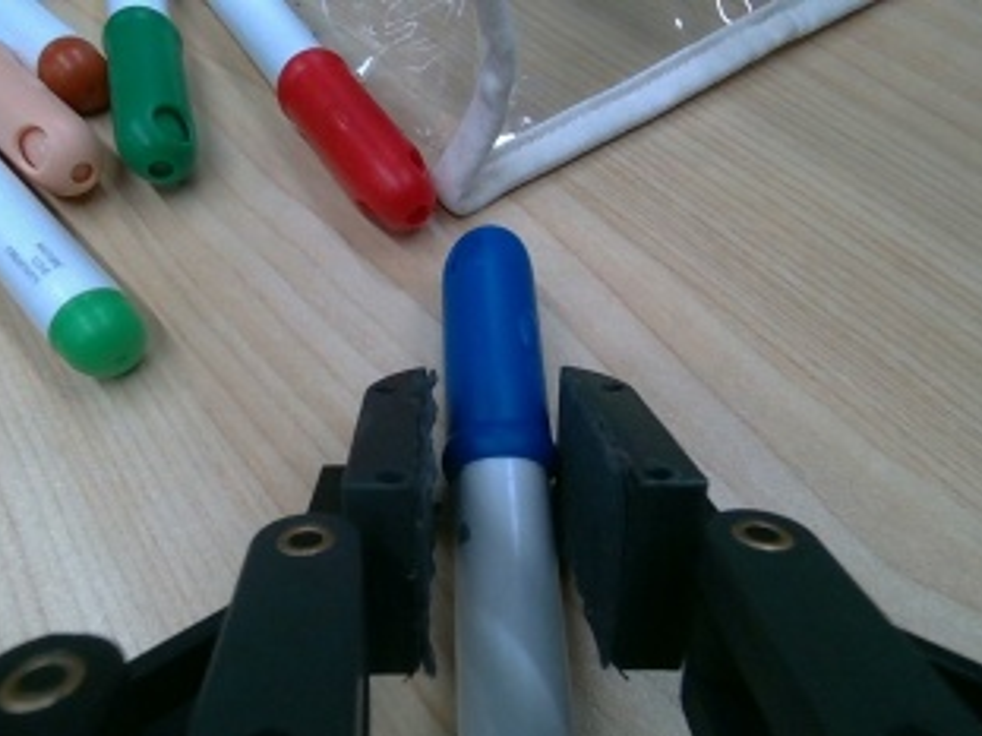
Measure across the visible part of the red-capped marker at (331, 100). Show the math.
Actual span ~ 1.6 cm
Opposite edges: (299, 126), (358, 79)
Apparent span = sqrt((358 - 299)**2 + (126 - 79)**2) = 75 px
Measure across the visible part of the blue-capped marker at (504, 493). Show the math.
Actual span ~ 1.1 cm
Opposite edges: (458, 496), (546, 491)
Apparent span = sqrt((546 - 458)**2 + (496 - 491)**2) = 88 px
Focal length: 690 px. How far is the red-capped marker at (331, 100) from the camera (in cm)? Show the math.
Depth = focal length * actual span / apparent span = 690 * 1.6 / 75 = 14.7 cm
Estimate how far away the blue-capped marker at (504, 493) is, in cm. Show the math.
Depth = focal length * actual span / apparent span = 690 * 1.1 / 88 = 8.6 cm
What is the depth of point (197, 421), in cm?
11.8
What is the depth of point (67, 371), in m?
0.124
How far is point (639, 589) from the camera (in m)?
0.072
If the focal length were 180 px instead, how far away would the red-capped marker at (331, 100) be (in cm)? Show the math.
Depth = focal length * actual span / apparent span = 180 * 1.6 / 75 = 3.8 cm
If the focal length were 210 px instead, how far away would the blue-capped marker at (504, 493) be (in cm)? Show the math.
Depth = focal length * actual span / apparent span = 210 * 1.1 / 88 = 2.6 cm
